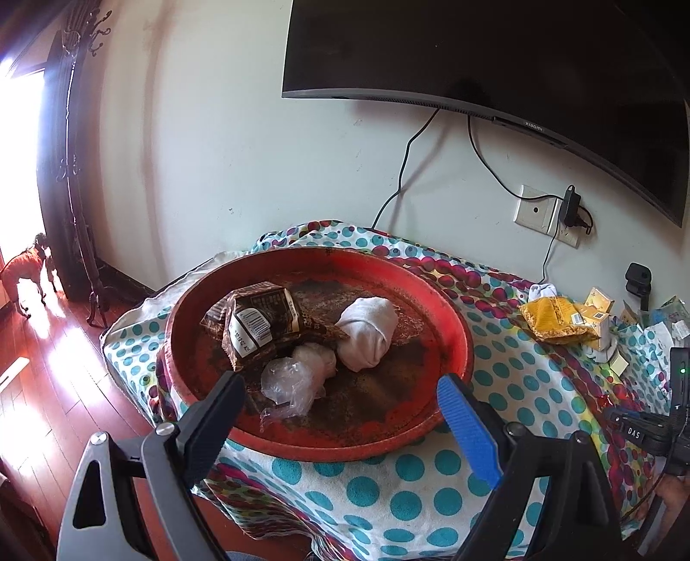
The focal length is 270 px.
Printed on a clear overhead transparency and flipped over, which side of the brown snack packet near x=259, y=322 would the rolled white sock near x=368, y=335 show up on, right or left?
left
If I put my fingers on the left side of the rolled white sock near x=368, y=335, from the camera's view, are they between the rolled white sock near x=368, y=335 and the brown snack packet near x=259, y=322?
yes
